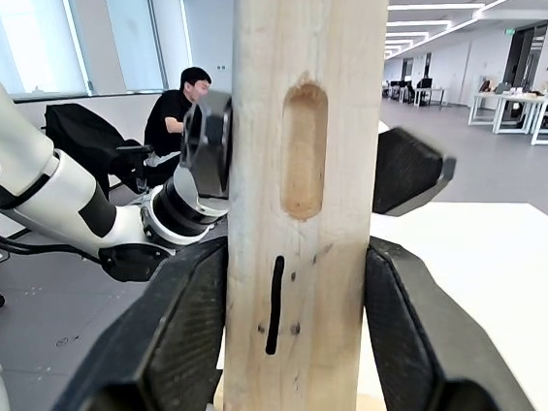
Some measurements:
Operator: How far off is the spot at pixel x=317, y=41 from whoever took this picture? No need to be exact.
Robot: The camera is 3 inches from the spot at pixel x=317, y=41.
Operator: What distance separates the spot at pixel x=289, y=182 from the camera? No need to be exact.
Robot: 3 inches.
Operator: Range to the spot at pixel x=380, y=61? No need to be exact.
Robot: 3 inches from the camera.
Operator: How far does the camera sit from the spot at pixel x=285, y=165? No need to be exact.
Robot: Around 3 inches.
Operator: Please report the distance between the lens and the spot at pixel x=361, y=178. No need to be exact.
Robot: Looks like 3 inches.
